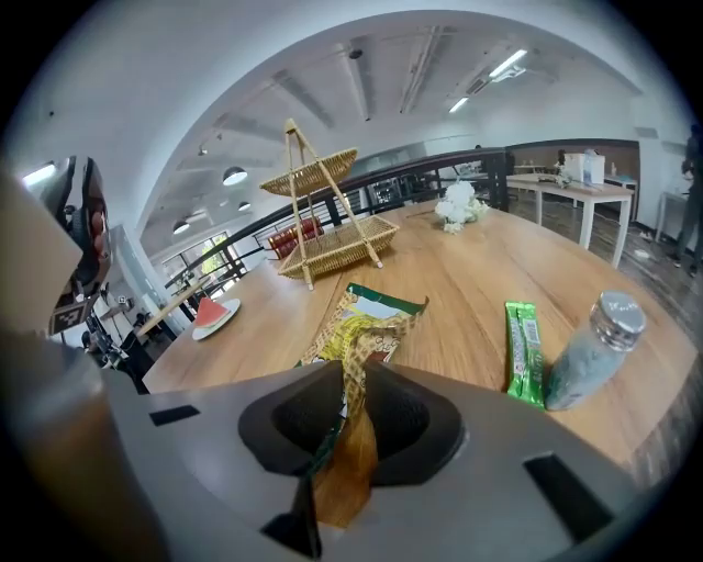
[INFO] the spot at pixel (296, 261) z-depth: 41.1 cm
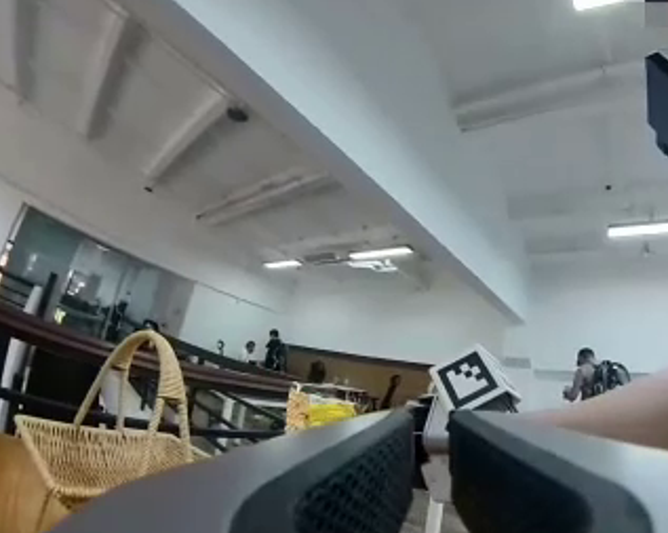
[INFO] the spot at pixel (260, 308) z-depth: 718.8 cm
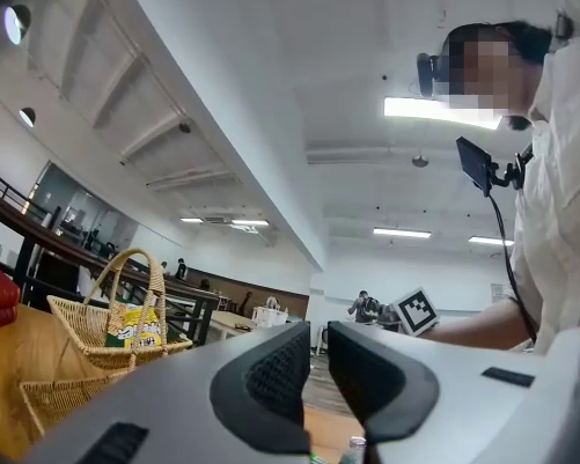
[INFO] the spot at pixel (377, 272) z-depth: 416.1 cm
